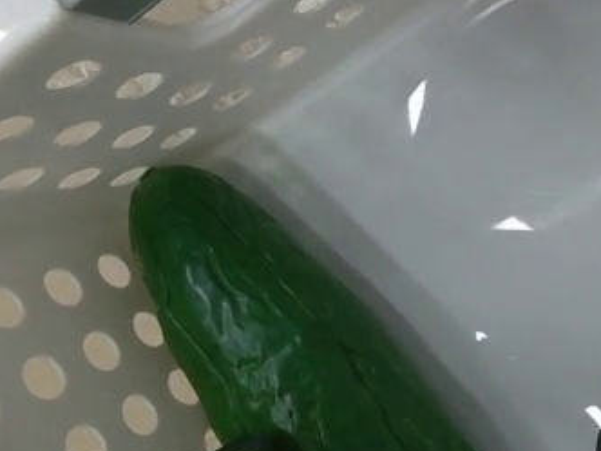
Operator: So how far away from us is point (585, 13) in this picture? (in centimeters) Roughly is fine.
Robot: 15 centimeters.
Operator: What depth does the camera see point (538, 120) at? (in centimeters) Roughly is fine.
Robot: 16 centimeters.
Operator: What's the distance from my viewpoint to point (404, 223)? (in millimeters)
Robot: 174 millimeters.
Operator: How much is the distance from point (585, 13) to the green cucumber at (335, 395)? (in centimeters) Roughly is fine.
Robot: 9 centimeters.
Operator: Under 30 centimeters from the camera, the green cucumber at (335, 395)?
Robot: Yes.
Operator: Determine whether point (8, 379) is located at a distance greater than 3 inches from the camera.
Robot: Yes.
